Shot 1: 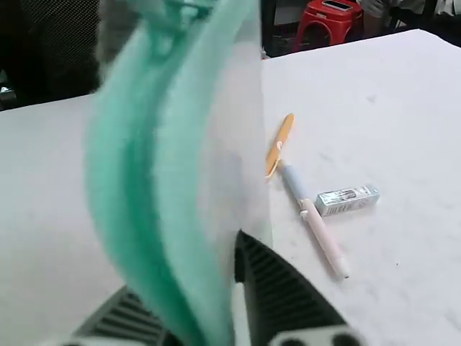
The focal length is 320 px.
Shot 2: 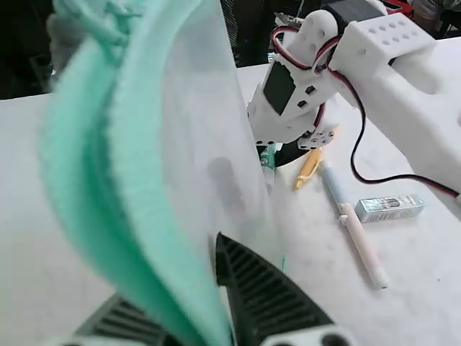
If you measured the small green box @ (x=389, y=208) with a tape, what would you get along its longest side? I'd say 6.1 cm.
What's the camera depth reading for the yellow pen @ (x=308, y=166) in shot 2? Approximately 34.0 cm.
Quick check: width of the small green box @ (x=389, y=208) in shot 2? About 2.0 cm.
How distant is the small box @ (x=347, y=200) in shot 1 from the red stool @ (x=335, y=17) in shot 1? I'd say 176.3 cm.
